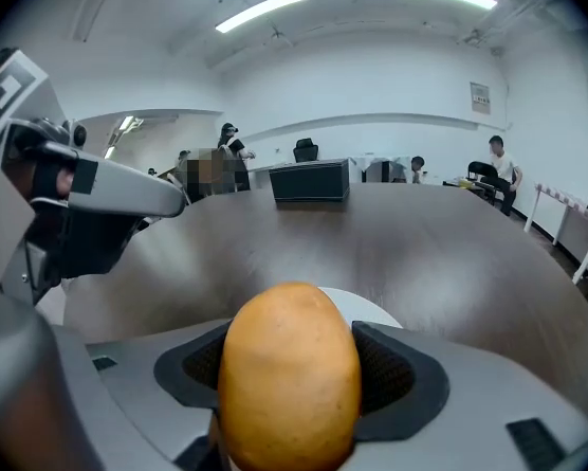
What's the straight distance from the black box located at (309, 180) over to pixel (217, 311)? 0.379 meters
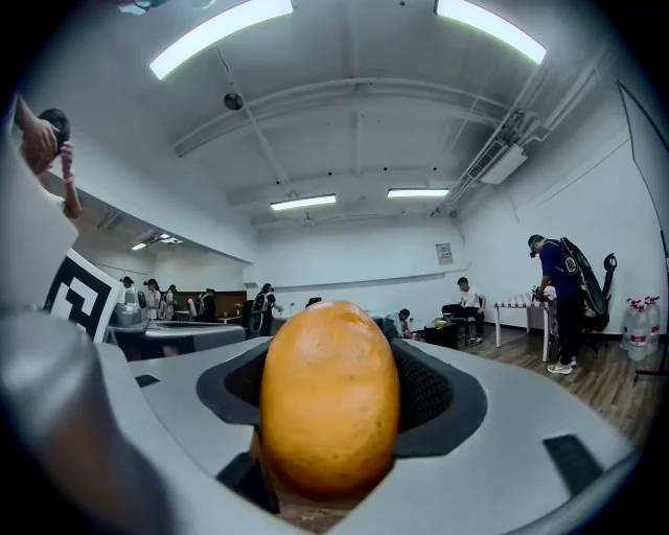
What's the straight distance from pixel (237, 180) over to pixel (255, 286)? 2.930 meters
